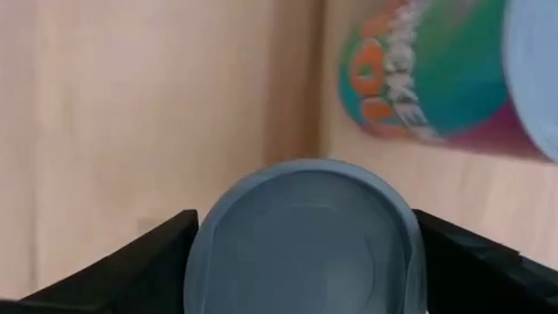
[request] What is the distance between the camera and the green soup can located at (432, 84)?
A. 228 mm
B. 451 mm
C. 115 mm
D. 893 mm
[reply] C
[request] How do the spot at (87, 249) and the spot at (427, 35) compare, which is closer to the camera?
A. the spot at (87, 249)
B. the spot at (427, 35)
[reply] B
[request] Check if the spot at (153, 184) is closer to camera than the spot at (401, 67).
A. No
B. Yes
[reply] A
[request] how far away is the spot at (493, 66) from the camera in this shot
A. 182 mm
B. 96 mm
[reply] B
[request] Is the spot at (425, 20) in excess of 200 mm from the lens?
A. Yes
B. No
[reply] B
